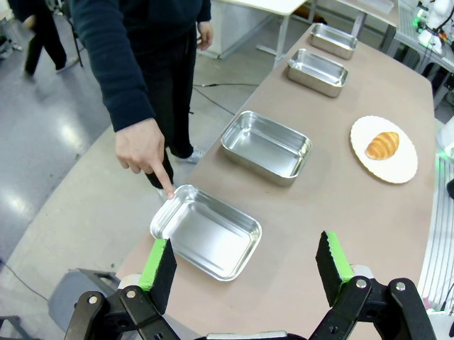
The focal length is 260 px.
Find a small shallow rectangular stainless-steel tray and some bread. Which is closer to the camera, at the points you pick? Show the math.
Small shallow rectangular stainless-steel tray: pixel (213, 235), depth ≈ 50.0 cm
Bread: pixel (384, 145), depth ≈ 58.2 cm
Comparison: 50.0 < 58.2
Answer: small shallow rectangular stainless-steel tray
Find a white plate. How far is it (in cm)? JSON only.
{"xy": [398, 169], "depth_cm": 57.9}
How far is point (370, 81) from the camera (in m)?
0.774
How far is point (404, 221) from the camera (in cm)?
51.9
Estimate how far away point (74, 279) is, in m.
0.834
